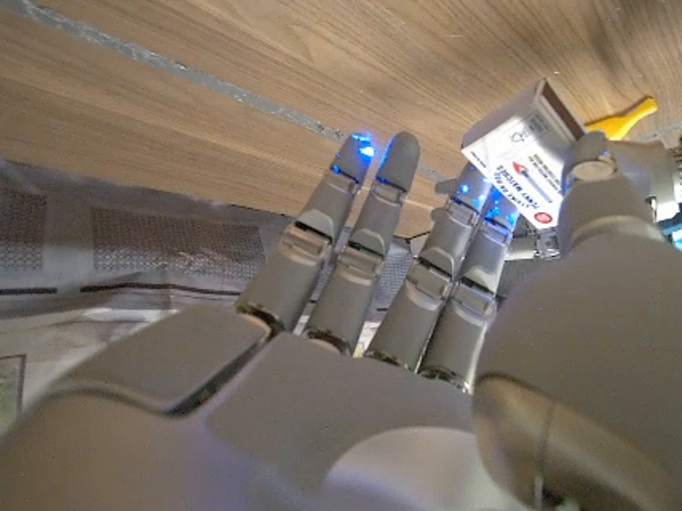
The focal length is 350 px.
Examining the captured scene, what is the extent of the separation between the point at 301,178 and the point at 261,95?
0.18 m

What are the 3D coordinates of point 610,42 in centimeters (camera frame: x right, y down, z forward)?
(25.1, -18.5, 29.8)

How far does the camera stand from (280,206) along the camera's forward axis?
64.5 cm

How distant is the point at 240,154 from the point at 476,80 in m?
0.29

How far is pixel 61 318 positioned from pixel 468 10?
1.603 ft

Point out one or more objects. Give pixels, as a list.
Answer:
- box (523,163)

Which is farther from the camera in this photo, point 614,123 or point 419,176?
point 419,176

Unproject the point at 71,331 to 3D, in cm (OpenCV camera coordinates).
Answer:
(-27.6, 7.6, 43.7)

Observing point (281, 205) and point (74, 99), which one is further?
point (281, 205)

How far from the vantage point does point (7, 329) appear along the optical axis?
42.2 cm

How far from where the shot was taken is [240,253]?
1.905 feet

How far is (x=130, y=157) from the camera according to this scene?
0.49 m

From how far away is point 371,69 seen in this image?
0.34 meters

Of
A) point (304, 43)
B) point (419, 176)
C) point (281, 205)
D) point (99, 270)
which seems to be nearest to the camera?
point (304, 43)

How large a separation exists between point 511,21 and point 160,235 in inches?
18.72

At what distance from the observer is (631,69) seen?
1.071 feet

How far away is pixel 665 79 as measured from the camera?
13.29 inches

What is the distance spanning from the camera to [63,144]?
0.46 m
